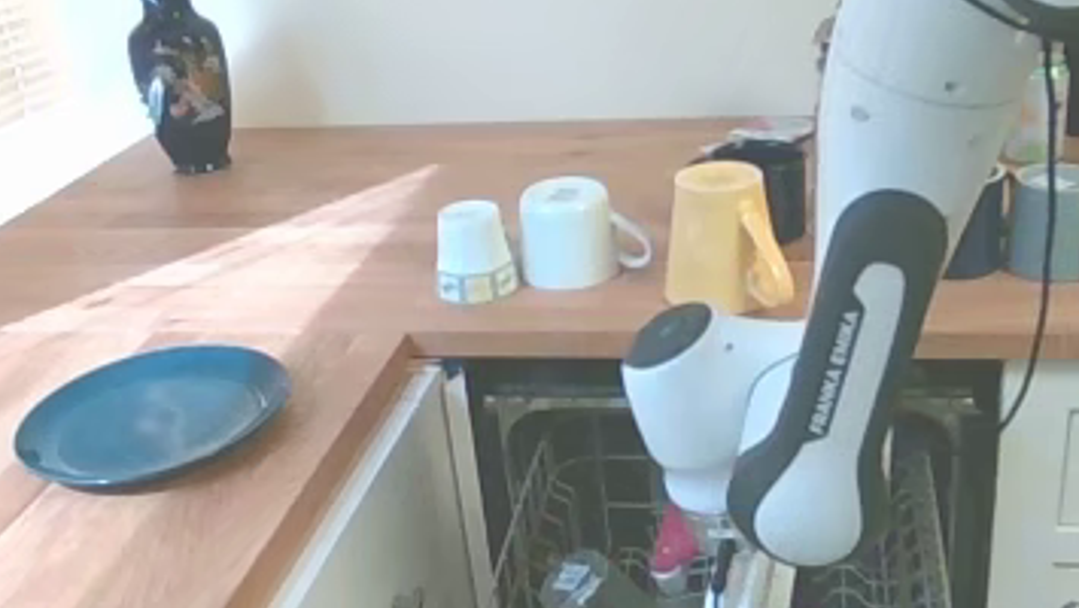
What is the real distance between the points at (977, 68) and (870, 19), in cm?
6.0
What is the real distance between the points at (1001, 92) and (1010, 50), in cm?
2.5
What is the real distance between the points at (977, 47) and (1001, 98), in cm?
3.9
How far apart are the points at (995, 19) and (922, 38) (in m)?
0.036
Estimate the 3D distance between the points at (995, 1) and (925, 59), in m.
0.043
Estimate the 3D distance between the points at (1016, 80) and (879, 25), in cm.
7.9
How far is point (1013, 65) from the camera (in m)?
0.623
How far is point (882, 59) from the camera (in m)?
0.628
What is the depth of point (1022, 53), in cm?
62.2
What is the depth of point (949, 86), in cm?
62.1
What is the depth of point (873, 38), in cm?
62.9
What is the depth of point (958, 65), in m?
0.615
